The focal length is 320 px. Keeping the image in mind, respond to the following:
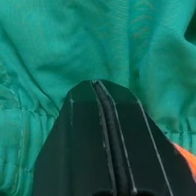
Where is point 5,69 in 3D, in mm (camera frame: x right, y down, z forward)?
(-28, -9, 96)

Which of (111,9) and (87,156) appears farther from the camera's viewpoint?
(111,9)

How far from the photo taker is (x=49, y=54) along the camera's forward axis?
95 mm

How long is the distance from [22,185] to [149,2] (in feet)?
0.202

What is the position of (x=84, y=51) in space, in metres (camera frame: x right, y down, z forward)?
(-0.004, -0.014, 0.096)

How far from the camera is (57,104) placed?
0.311 feet

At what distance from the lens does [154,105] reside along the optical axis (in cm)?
9.6

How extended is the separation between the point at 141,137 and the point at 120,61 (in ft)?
0.111

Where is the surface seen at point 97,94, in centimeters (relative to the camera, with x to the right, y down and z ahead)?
(0.0, -0.1, 7.9)

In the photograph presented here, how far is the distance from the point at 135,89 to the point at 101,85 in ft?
0.072

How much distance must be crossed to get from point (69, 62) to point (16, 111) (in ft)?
0.069

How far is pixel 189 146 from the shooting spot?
0.311 feet

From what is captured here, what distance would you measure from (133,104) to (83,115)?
12 millimetres

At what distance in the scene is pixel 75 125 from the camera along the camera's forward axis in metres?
0.068

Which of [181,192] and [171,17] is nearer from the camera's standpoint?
[181,192]

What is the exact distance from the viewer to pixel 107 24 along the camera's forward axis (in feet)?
0.309

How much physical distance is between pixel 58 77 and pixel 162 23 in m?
0.034

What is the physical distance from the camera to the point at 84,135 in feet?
0.217

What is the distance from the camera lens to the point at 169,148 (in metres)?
0.067

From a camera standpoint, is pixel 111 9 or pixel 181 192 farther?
pixel 111 9

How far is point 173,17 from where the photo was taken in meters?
0.091
